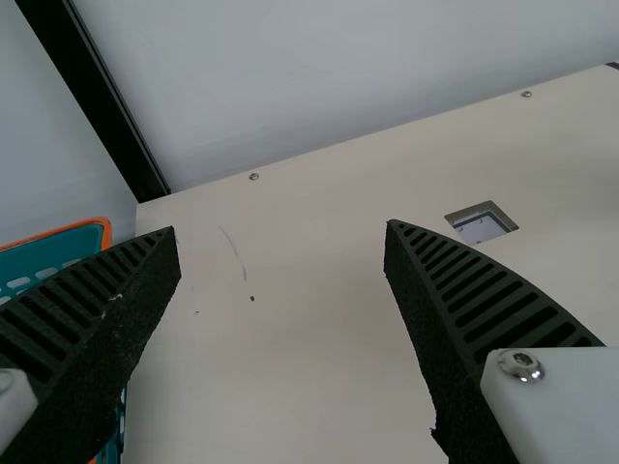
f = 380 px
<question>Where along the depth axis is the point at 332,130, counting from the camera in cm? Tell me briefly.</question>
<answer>The depth of the point at 332,130 is 58 cm.</answer>
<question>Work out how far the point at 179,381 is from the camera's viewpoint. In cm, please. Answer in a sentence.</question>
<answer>The photo places the point at 179,381 at a depth of 34 cm.</answer>
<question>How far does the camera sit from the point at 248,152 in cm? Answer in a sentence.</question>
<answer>The camera is separated from the point at 248,152 by 56 cm.</answer>
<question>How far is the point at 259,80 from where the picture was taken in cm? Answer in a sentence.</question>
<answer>The distance between the camera and the point at 259,80 comes out to 50 cm.</answer>
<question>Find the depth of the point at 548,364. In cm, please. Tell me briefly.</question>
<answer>The point at 548,364 is at a depth of 7 cm.</answer>
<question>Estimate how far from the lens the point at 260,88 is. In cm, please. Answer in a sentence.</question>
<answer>The photo places the point at 260,88 at a depth of 51 cm.</answer>
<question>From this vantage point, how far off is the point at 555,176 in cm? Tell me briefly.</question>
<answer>The depth at the point at 555,176 is 44 cm.</answer>
